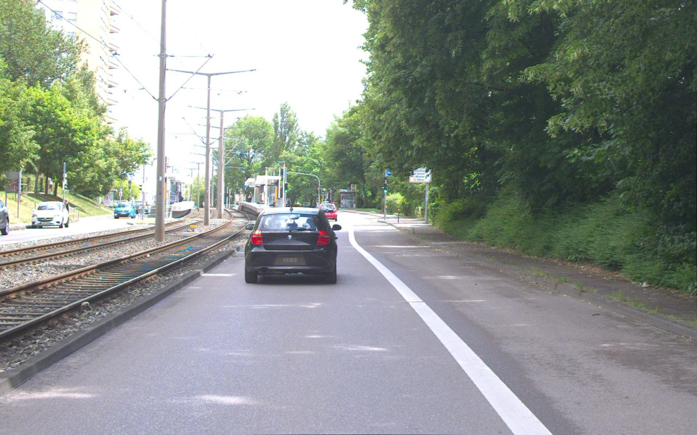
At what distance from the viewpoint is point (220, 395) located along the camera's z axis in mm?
9767

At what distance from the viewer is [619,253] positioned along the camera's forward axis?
24414mm

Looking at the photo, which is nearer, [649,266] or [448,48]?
[649,266]

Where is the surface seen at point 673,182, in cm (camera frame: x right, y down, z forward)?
(553, -52, 2102)

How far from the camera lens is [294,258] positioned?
22110 mm

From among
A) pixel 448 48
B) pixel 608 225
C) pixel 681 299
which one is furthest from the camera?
pixel 448 48

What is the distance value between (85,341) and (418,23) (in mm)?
19202

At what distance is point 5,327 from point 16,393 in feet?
19.1

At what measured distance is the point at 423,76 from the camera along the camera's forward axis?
3292 centimetres

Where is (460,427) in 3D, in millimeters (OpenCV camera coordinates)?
(779, 1448, 8451)

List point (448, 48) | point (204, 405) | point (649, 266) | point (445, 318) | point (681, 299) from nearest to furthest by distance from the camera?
point (204, 405) → point (445, 318) → point (681, 299) → point (649, 266) → point (448, 48)

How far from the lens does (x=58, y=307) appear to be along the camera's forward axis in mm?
18311

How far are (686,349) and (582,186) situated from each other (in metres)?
21.5

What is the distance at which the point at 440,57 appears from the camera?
33.2 m

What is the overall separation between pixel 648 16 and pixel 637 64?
69 cm

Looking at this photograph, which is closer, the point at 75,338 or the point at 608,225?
the point at 75,338

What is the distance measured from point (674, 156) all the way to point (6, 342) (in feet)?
40.2

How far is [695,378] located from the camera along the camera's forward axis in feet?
36.0

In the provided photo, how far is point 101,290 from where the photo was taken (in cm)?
2159

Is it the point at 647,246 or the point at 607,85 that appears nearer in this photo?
the point at 607,85

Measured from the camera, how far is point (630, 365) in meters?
11.8

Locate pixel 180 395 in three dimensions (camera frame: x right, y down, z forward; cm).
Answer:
(-130, 142, 972)

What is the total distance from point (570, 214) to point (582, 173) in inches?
79.8
